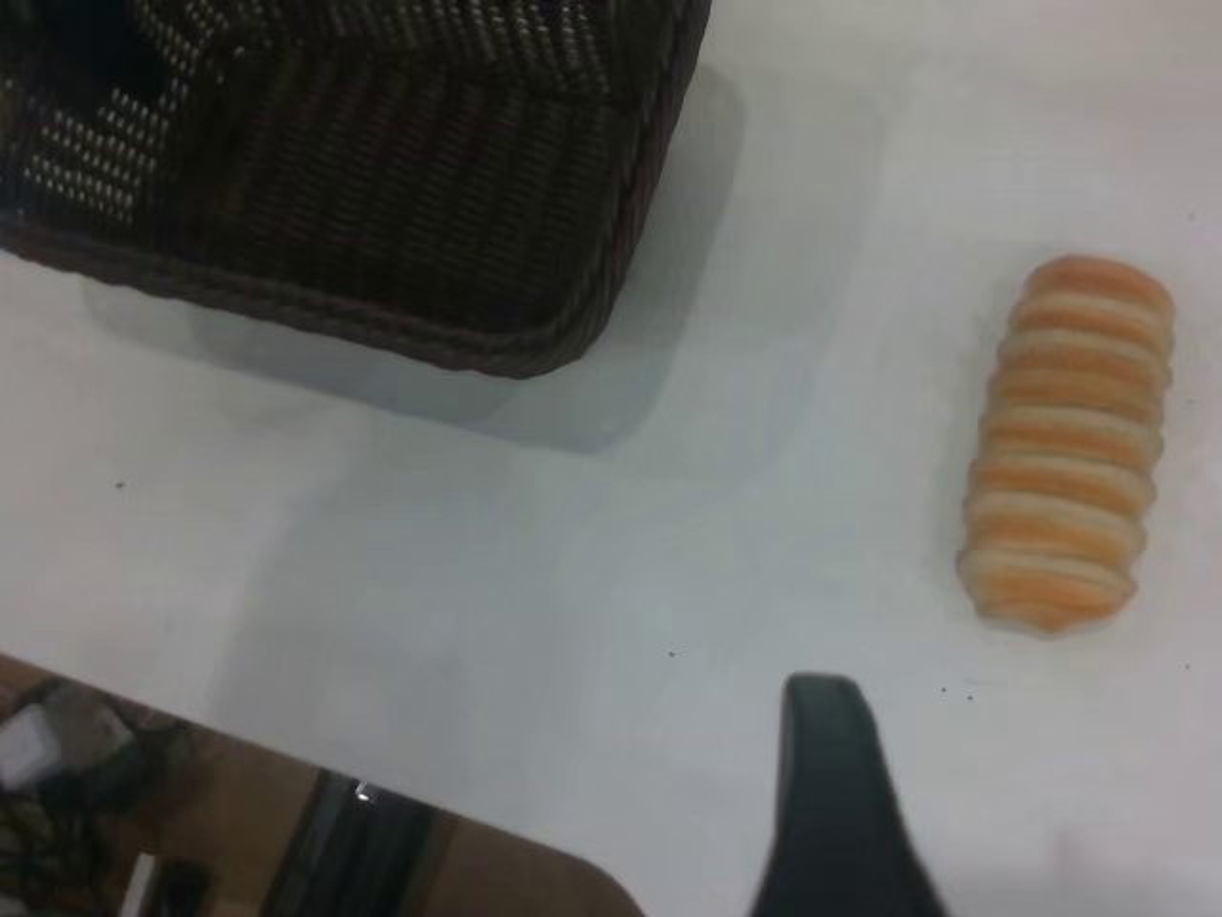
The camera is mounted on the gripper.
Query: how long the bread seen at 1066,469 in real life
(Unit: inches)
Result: Roughly 5.7in at its longest.
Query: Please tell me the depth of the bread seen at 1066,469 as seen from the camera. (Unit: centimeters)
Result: Approximately 42.6cm.
